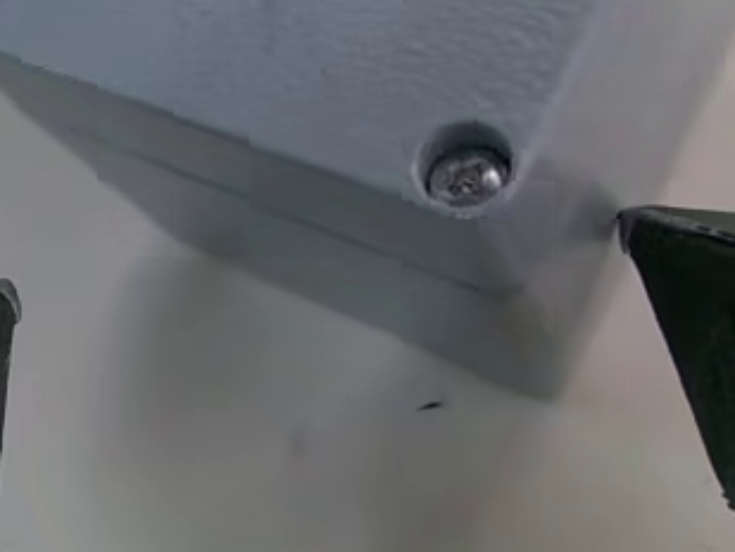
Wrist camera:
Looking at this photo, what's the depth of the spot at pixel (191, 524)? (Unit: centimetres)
It's roughly 13.2 centimetres from the lens.
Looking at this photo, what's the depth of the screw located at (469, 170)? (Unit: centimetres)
It's roughly 7.5 centimetres from the lens.
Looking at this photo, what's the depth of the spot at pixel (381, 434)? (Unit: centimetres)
It's roughly 13.2 centimetres from the lens.
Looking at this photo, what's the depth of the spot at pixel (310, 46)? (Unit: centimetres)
It's roughly 8.4 centimetres from the lens.
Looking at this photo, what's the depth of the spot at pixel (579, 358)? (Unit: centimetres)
It's roughly 12.7 centimetres from the lens.
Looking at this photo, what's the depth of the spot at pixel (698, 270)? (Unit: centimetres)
It's roughly 9.2 centimetres from the lens.
